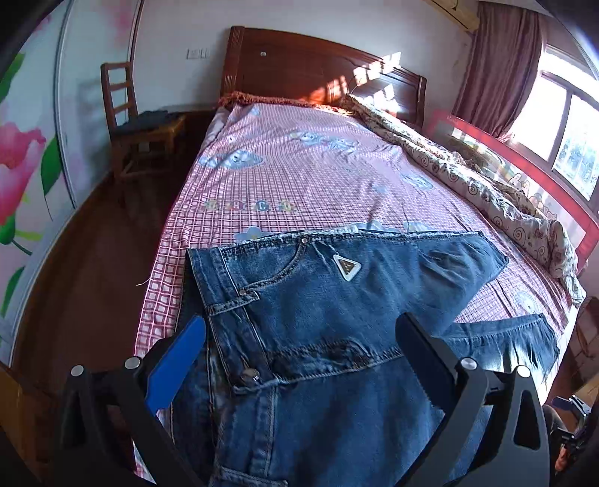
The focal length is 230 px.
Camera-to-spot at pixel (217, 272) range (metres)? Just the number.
0.279
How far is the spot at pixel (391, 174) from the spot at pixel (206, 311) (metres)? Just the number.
0.864
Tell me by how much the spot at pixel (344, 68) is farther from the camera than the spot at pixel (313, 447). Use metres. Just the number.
1.250
